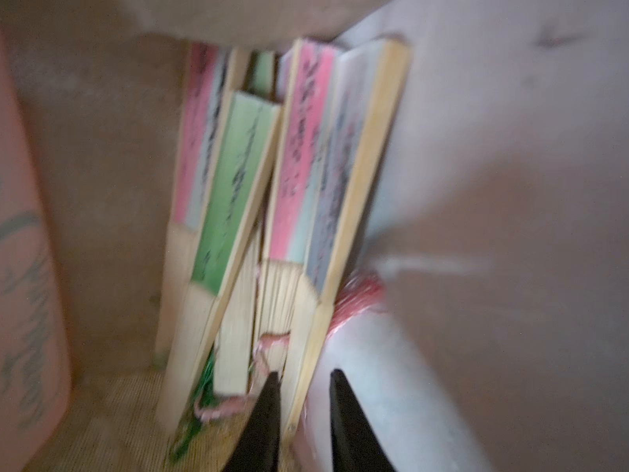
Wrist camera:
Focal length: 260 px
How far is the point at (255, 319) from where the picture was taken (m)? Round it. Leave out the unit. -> 0.15
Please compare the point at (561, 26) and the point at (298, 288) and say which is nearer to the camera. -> point at (561, 26)
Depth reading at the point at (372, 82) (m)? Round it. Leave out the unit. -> 0.09
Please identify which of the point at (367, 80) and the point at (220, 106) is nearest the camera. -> point at (367, 80)
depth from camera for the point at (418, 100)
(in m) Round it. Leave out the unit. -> 0.10
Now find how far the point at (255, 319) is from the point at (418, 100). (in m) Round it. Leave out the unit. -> 0.13
